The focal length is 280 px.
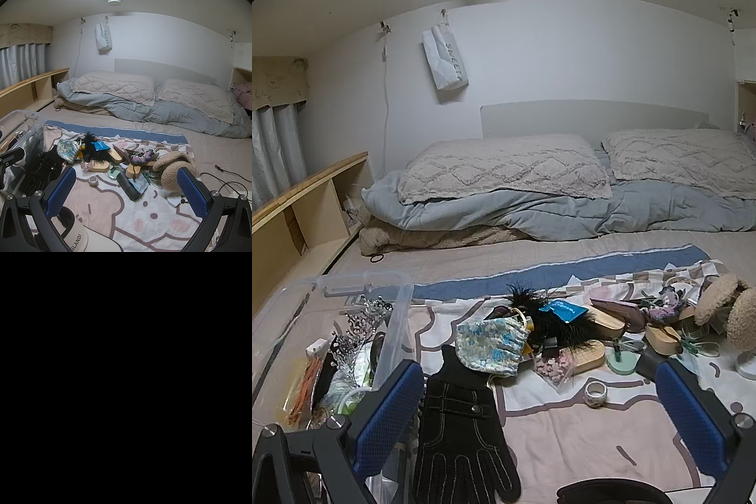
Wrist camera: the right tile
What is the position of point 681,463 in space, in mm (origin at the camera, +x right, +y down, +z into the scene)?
(240, 289, 241)

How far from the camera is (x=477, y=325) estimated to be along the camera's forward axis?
45.0 centimetres

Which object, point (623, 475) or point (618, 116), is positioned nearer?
point (623, 475)

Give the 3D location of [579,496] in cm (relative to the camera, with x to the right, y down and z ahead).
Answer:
(7.9, 28.4, 22.3)

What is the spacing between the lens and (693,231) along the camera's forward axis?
777 mm

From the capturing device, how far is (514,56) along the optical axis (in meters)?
0.992

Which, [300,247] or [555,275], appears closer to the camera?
[555,275]

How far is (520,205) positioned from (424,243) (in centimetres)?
35.0

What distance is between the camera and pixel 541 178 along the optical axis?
0.850m

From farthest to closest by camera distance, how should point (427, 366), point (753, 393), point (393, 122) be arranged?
point (393, 122), point (427, 366), point (753, 393)

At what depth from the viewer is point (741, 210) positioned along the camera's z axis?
727 mm

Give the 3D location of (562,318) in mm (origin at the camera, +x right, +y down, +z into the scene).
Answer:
(102, 115, 470)

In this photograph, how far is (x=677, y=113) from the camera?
1.028 metres

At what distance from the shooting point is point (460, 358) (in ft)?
1.468

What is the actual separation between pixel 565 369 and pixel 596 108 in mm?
1110

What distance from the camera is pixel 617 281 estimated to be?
601 millimetres

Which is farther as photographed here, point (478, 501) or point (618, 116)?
point (618, 116)

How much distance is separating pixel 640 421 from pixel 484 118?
122.0 cm

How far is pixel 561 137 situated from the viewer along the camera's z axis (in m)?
1.068

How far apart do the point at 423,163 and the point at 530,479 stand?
0.984 m

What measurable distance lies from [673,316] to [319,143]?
5.076 feet

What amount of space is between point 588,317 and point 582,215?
0.415 metres

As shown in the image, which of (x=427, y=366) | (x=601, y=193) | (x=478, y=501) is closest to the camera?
(x=478, y=501)
